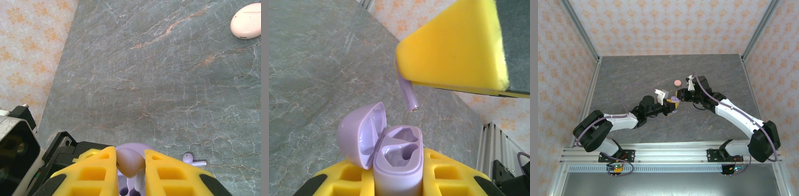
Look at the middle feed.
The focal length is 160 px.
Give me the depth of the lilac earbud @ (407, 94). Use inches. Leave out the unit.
3
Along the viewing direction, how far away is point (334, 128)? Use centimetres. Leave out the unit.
24
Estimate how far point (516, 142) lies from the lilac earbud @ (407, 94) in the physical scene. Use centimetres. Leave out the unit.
70
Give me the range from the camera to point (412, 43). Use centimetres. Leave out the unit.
6
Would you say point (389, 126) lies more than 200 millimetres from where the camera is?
Yes.
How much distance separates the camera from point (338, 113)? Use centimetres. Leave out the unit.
26
